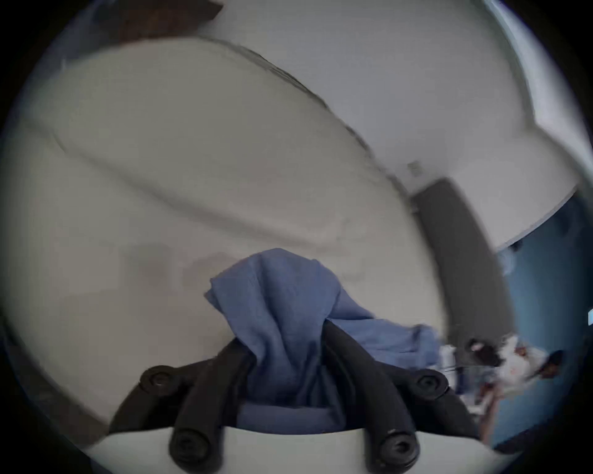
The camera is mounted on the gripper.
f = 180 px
Question: Depth check: which is nearer the camera, the spot at (x=378, y=313) or the spot at (x=231, y=260)?
Answer: spot at (x=231, y=260)

Question: Depth check: which is nearer the camera, the spot at (x=322, y=200) or the spot at (x=205, y=241)?
Answer: spot at (x=205, y=241)

Question: Depth check: which is nearer the camera, the spot at (x=188, y=273) or the spot at (x=305, y=151)?
Answer: spot at (x=188, y=273)

Question: Say the depth of the spot at (x=404, y=165). In centimetres, please. No need to be exact. Just the number.
Answer: 126

Question: Distance of the spot at (x=231, y=260) relative to the spot at (x=404, y=165) in centimetres? No need to be exact. Just the number.
Answer: 161

Question: Between the spot at (x=188, y=273) and the spot at (x=205, y=241), what's the distance in centimetres? No need to be exact. Just the number.
Answer: 4

Question: The spot at (x=378, y=313) is how far from the spot at (x=322, y=200) in centimetres? No need to be exact. Just the number.
Answer: 26

